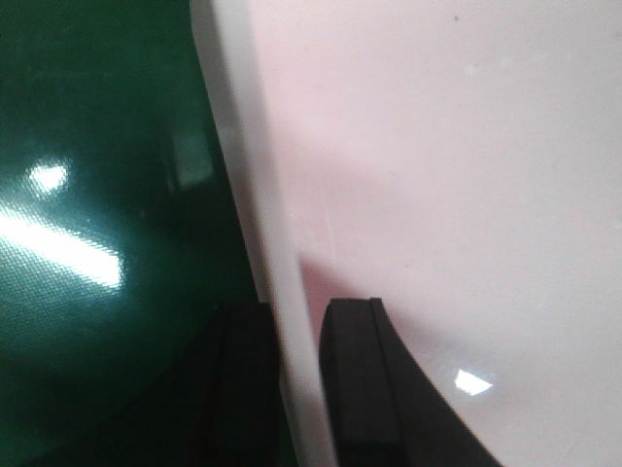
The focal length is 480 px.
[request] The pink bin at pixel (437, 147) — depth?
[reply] Somewhere near 18.9 centimeters.
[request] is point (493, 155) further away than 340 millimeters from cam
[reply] No.
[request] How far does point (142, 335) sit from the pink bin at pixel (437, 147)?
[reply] roughly 13.3 centimeters
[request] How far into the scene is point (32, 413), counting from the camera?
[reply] Close to 17.1 centimeters.
